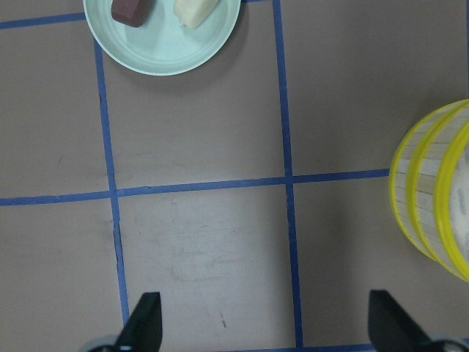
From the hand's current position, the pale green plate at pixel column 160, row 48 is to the left.
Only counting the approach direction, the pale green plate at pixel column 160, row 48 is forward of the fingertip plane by 31 cm.
